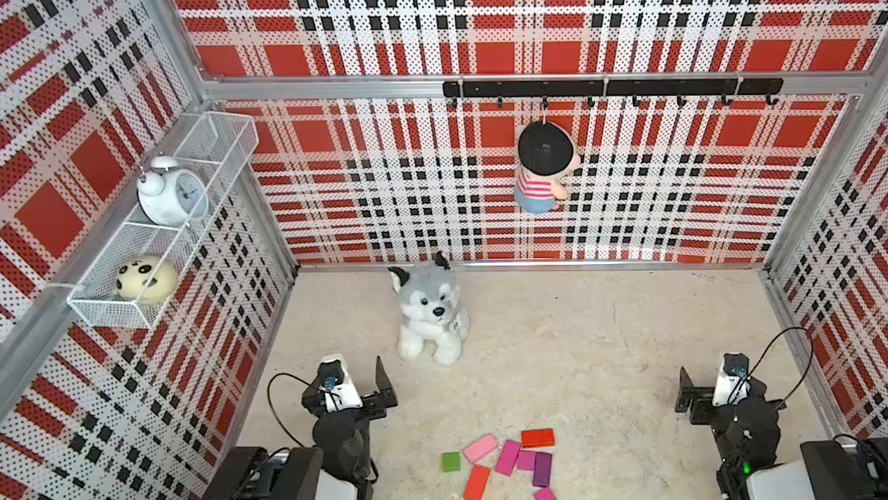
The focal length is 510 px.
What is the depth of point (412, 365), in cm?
106.1
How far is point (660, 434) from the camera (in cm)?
96.0
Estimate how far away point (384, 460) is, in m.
0.935
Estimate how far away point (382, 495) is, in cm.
89.3
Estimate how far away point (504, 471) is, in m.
0.914
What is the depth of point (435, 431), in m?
0.970
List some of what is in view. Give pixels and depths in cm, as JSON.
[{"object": "purple block", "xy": [542, 473], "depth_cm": 91.3}, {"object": "red long block", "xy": [479, 477], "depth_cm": 89.9}, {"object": "husky plush toy", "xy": [435, 318], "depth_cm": 94.6}, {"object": "magenta long block", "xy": [508, 454], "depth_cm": 93.7}]
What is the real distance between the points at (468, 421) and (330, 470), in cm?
31.1
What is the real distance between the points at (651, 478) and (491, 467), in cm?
28.7
